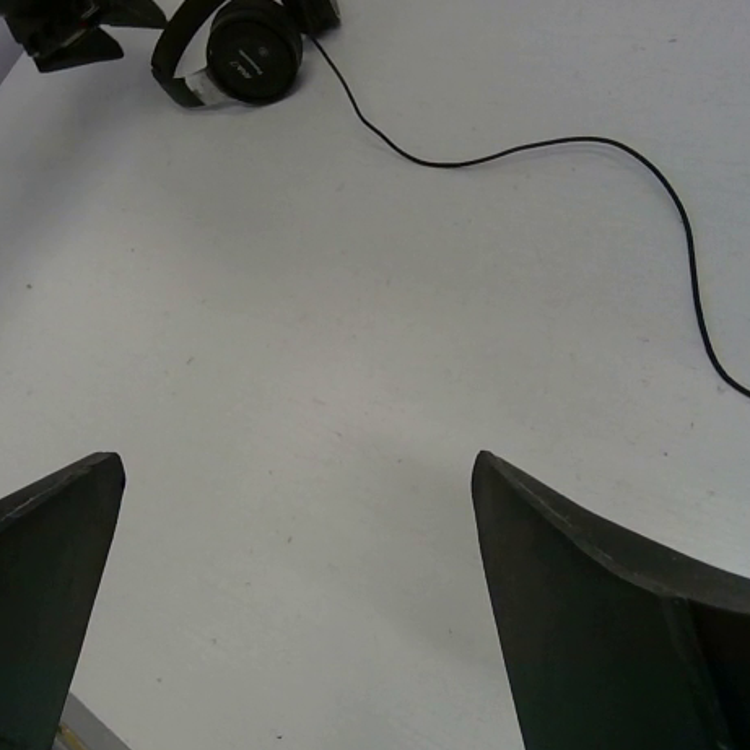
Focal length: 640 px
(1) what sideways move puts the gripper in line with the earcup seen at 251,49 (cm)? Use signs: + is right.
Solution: -4.7
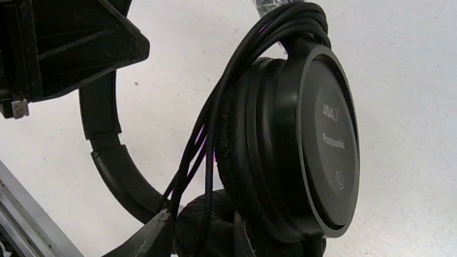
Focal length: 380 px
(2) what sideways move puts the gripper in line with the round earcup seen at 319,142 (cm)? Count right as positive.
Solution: +4.3
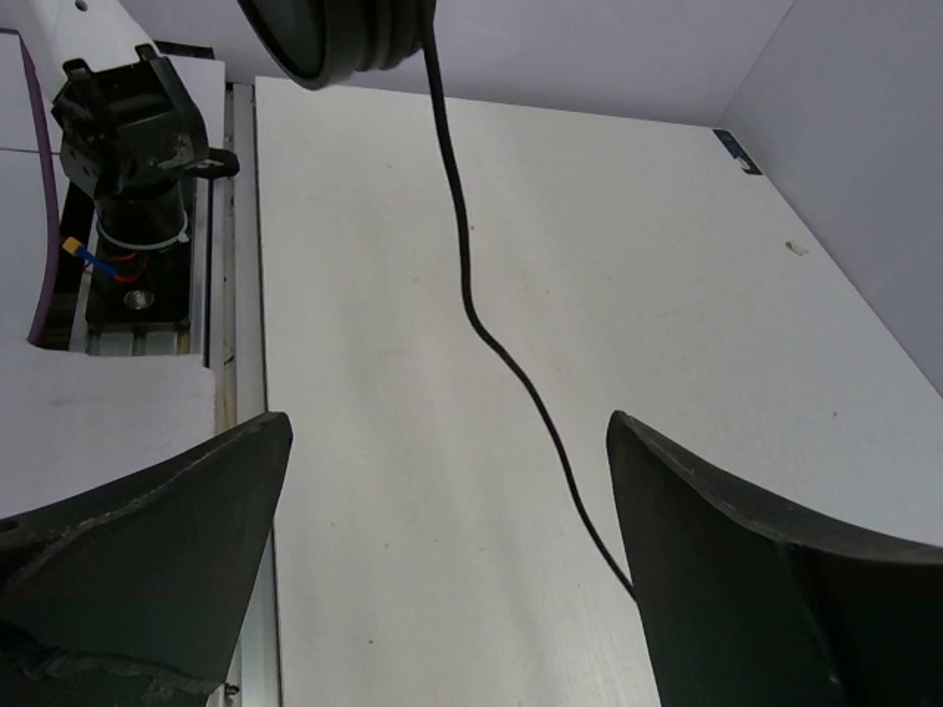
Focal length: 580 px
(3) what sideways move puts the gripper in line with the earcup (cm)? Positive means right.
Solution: -2.2
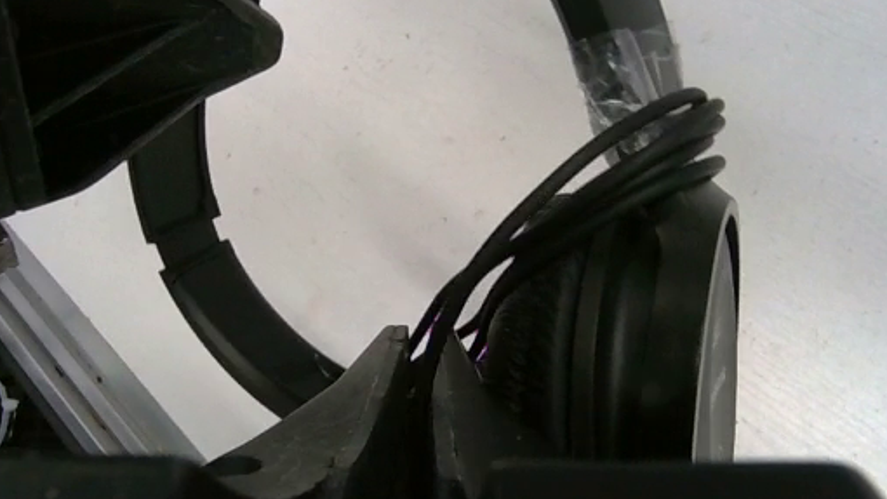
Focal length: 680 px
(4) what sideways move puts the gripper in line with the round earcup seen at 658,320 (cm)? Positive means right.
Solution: +4.0
